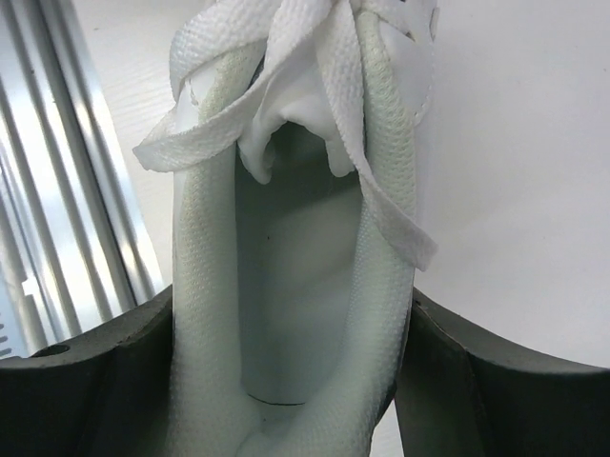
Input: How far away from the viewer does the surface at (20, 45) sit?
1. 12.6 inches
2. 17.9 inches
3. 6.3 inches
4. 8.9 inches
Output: 1
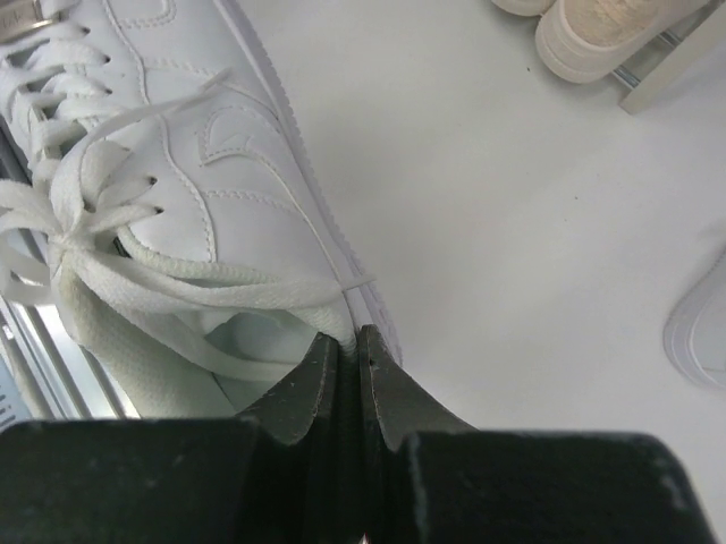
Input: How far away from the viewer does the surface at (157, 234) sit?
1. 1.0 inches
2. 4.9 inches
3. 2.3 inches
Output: 2
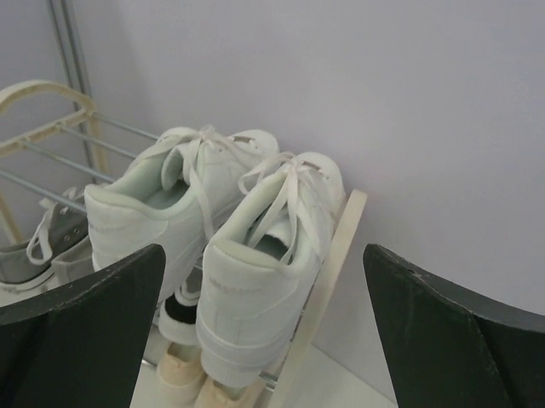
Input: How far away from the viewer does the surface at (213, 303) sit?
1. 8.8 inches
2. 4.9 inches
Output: 1
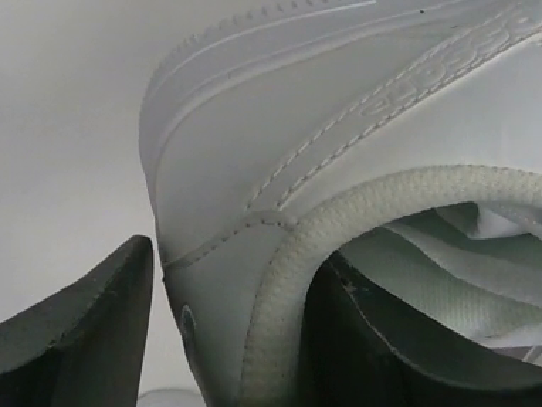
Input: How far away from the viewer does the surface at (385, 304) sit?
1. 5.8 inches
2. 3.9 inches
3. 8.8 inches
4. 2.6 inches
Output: 2
